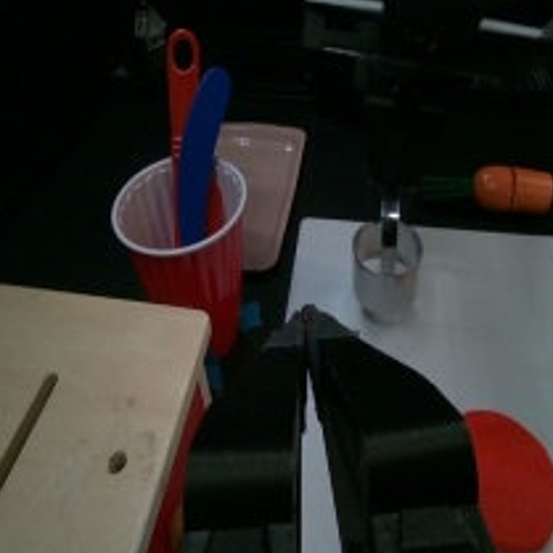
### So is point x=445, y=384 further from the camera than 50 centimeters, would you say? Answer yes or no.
no

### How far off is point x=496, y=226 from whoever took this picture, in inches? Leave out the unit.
16.2

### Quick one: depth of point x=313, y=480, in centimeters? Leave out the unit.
28.3

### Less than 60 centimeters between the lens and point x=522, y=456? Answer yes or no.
yes

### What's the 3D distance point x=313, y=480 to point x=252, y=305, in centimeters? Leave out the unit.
13.6

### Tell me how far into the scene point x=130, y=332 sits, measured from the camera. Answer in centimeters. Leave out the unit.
23.0

